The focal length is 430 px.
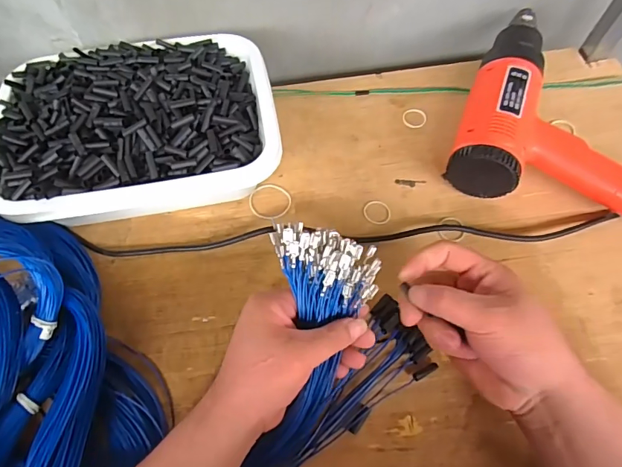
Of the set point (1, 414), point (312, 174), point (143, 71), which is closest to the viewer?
point (1, 414)

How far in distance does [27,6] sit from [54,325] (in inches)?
15.01

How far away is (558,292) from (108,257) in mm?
463

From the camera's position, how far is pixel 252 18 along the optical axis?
1.787 ft

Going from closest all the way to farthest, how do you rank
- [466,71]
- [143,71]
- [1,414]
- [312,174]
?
[1,414] → [143,71] → [312,174] → [466,71]

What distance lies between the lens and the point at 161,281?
0.44 meters

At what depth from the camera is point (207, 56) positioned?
47.7cm

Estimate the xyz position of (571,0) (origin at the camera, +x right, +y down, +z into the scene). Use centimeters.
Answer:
(37.1, -33.5, 64.5)

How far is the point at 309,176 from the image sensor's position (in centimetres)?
50.8

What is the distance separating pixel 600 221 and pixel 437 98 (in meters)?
0.23

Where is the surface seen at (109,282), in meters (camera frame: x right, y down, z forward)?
(-0.214, 0.052, 0.441)

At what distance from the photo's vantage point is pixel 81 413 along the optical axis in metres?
0.35

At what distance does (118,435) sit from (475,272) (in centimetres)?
33.1

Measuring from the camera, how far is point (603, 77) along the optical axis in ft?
1.93

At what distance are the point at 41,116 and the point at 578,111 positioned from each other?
632mm

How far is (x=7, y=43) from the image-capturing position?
512 mm

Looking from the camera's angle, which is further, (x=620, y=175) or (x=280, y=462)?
(x=620, y=175)

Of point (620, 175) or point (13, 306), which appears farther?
point (620, 175)

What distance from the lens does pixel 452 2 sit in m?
0.57

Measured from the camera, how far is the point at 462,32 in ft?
2.05

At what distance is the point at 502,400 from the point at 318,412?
5.66 inches

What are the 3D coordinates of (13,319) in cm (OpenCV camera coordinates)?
(-27.0, 7.7, 37.1)
